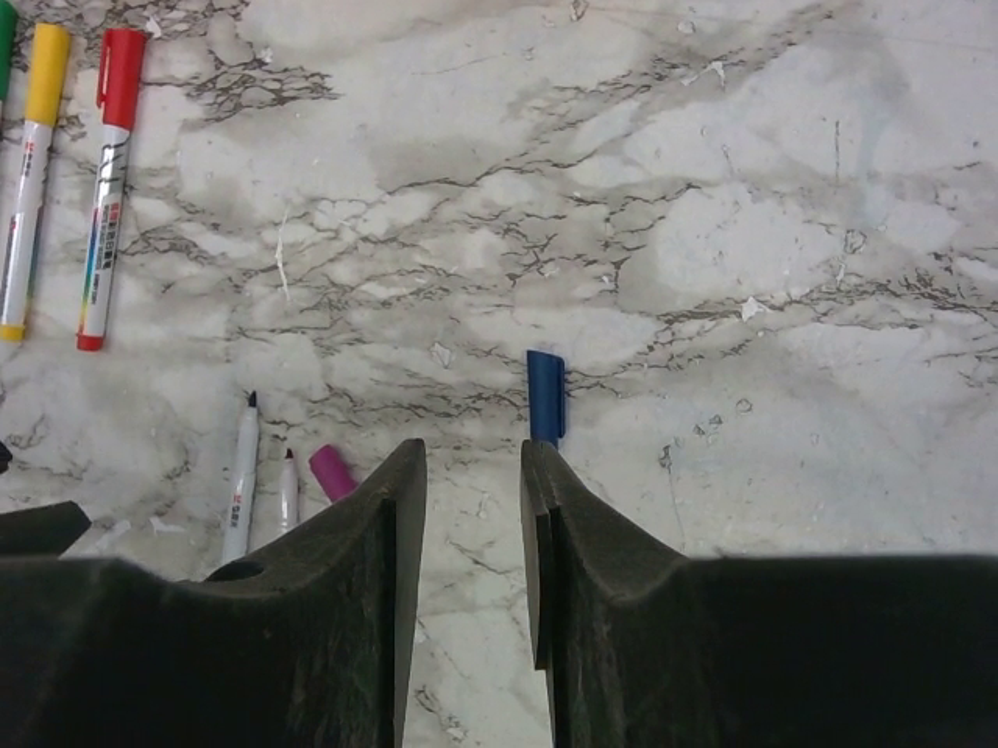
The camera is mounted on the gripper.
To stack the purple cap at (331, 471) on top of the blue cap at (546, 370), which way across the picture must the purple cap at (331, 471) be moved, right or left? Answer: right
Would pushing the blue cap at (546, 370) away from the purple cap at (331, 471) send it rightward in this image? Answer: yes
